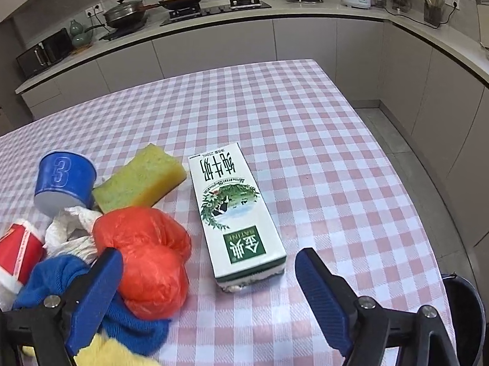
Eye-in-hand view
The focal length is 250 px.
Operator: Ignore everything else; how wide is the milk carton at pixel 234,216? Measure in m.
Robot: 0.052 m.
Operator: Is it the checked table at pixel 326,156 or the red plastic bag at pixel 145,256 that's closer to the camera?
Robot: The red plastic bag.
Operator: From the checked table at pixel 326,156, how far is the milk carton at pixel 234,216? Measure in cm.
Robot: 14.6 cm.
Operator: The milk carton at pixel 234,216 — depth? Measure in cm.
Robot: 19.2 cm.
